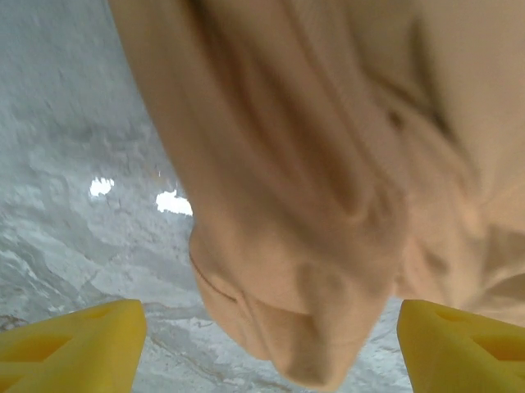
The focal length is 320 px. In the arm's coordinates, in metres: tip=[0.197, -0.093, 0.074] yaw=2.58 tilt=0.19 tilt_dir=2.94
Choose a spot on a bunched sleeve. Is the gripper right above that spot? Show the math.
Bunched sleeve: pixel (312, 246)
Going straight down, the gripper lands at: (252, 245)
Offset right in the image ≈ 0.024 m
Offset up in the image ≈ 0.000 m
Image right, in the arm's axes = (cos(yaw), sin(yaw)) = (cos(2.58), sin(2.58)) = (-0.846, 0.533)
Image up, in the arm's axes = (-sin(yaw), cos(yaw)) = (-0.533, -0.846)
Move = offset right × image right + offset up × image up = 0.024 × (-0.846, 0.533) + 0.000 × (-0.533, -0.846) = (-0.020, 0.013) m
Target = tip + move = (0.197, -0.093) + (-0.020, 0.013) = (0.177, -0.080) m
Distance to move = √((-0.020)² + 0.013²) = 0.024 m
Lined up (within 0.02 m)? 0.024 ≥ 0.02, so no
